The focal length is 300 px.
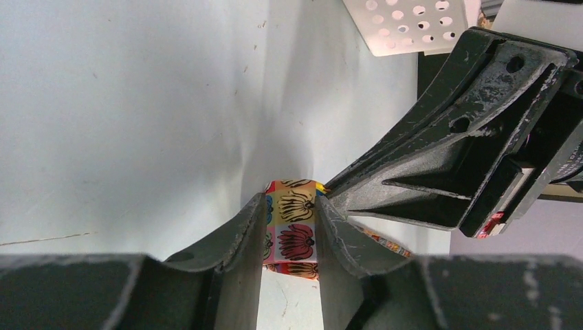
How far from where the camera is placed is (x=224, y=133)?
0.504 feet

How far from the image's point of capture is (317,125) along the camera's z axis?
0.723 feet

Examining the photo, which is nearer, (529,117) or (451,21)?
(529,117)

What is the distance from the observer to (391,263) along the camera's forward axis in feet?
0.22

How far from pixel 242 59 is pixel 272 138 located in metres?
0.05

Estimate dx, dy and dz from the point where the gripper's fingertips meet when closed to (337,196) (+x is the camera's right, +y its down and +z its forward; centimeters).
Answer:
(2.6, -0.1, 1.0)

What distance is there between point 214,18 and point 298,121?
83 mm

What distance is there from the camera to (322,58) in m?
0.22

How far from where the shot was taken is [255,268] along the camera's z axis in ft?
0.33

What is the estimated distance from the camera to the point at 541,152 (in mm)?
145

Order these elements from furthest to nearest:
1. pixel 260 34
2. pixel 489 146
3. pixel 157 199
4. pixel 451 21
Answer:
pixel 451 21
pixel 260 34
pixel 489 146
pixel 157 199

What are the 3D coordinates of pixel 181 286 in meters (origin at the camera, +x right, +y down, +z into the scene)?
(-0.016, 0.017, 0.042)

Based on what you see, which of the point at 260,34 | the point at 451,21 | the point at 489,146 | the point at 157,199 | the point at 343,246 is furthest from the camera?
the point at 451,21

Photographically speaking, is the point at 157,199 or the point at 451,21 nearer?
the point at 157,199

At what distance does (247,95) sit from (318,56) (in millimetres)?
79

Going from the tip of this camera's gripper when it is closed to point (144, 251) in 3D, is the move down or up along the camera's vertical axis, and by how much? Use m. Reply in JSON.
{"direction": "down", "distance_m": 0.019}

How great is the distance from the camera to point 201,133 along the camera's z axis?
0.469 ft

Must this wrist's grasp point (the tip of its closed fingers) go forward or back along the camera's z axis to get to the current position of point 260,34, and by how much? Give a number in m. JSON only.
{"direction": "forward", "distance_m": 0.019}

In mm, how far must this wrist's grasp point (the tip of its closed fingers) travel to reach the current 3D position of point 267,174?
37

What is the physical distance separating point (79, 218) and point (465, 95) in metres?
0.17

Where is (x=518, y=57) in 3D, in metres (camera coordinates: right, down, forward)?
(0.099, -0.048, 0.129)

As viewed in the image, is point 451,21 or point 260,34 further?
point 451,21

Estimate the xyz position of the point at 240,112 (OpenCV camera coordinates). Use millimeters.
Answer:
(-29, -29, 162)

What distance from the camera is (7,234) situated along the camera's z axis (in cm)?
9.1

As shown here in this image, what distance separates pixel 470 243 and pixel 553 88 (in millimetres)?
680

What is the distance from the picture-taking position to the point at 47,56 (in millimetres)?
95
